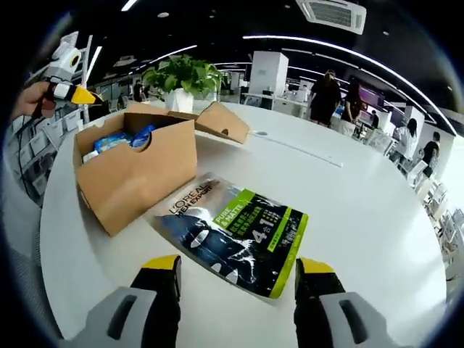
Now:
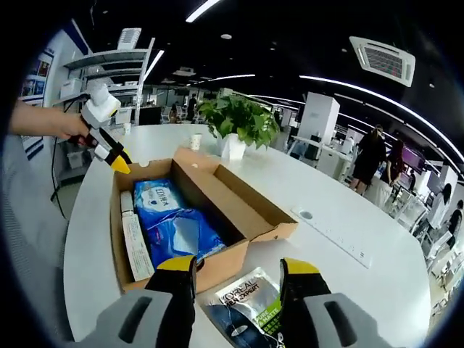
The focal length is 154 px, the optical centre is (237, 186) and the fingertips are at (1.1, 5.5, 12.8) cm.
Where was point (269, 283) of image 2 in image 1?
[225, 184]
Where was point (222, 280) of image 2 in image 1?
[171, 190]
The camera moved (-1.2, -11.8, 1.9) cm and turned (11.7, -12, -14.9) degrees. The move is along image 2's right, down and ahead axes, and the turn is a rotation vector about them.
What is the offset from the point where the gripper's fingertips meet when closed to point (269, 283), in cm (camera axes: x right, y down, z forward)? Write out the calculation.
In image 1: (225, 184)
Lens distortion: too large to triangulate
Estimated depth ≈ 21.2 cm
Right of the camera ≈ 5.1 cm
Down from the camera ≈ 16.0 cm
Offset = (right, down, depth) - fingertips = (5.1, 16.0, 21.2) - (1.1, 5.5, 12.8) = (4.0, 10.5, 8.4) cm
Would the fingertips close on that exact spot? no
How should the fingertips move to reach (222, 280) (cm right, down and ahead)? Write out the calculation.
In image 1: (171, 190)
Lens distortion: too large to triangulate
Estimated depth ≈ 19.7 cm
Right of the camera ≈ -2.3 cm
Down from the camera ≈ 13.9 cm
Offset = (right, down, depth) - fingertips = (-2.3, 13.9, 19.7) - (1.1, 5.5, 12.8) = (-3.4, 8.4, 6.9) cm
Would the fingertips close on that exact spot? no
